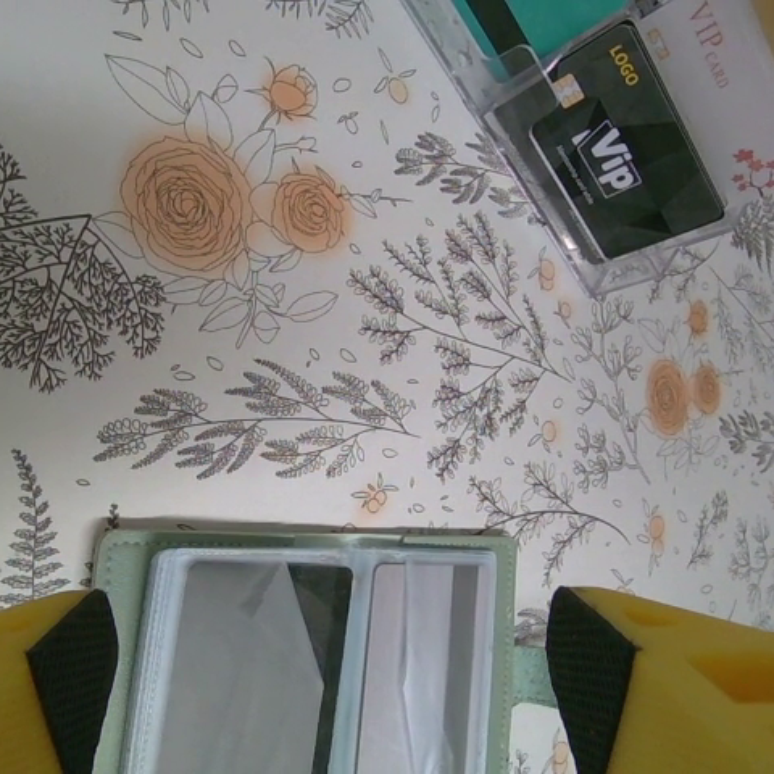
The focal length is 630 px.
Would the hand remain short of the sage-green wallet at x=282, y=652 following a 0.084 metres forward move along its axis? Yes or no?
no
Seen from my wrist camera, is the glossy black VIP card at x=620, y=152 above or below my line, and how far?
0.048 metres up
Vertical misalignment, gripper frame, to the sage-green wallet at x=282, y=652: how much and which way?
0.075 metres down
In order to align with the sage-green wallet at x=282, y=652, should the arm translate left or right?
left
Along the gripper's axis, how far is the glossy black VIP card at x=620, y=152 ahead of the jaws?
~0.191 metres
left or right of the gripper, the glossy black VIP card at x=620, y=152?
right
